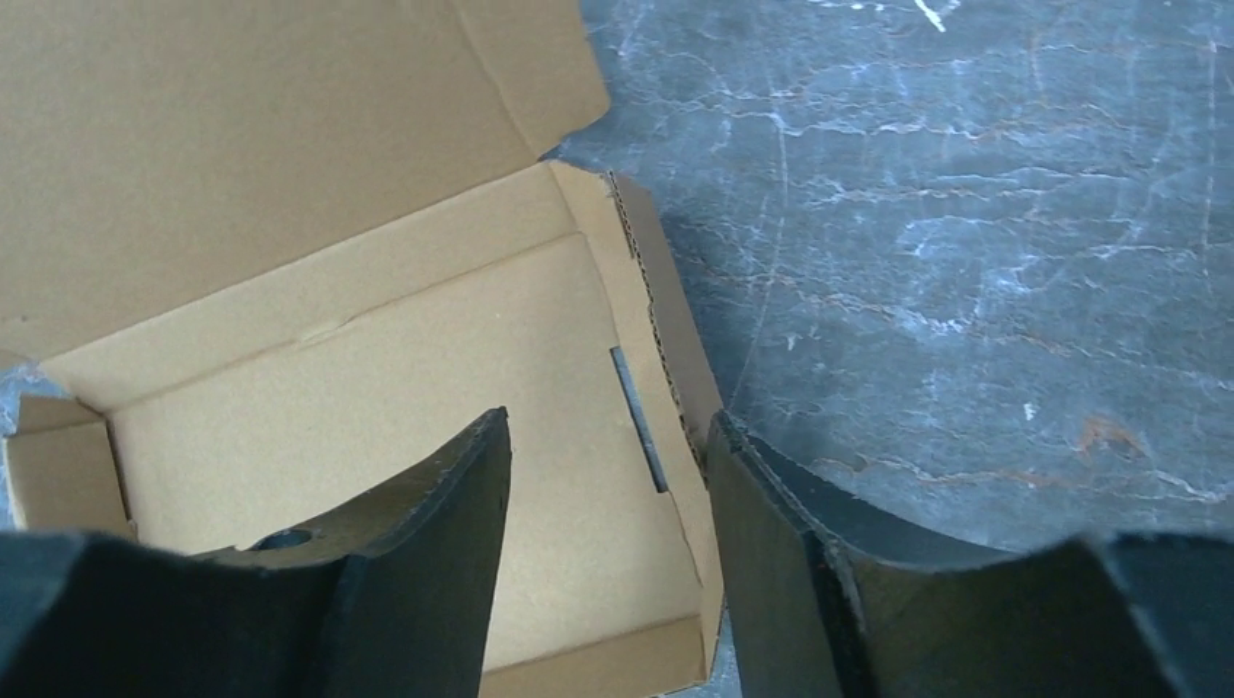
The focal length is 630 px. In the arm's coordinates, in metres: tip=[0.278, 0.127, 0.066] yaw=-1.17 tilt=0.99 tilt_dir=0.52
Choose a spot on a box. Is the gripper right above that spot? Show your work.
Box: pixel (310, 268)
Where the gripper would land: (639, 418)
Offset right in the image ≈ -0.112 m
Offset up in the image ≈ 0.051 m
Image right, in the arm's axes = (cos(yaw), sin(yaw)) = (cos(-1.17), sin(-1.17)) = (0.390, -0.921)
Image up, in the arm's axes = (-sin(yaw), cos(yaw)) = (0.921, 0.390)
Move = offset right · image right + offset up · image up = -0.112 · (0.390, -0.921) + 0.051 · (0.921, 0.390) = (0.003, 0.123) m
New position = tip + move = (0.278, 0.127) + (0.003, 0.123) = (0.281, 0.250) m
Distance to move = √(0.003² + 0.123²) = 0.123 m
Lined up (within 0.02 m)? 0.123 ≥ 0.02, so no
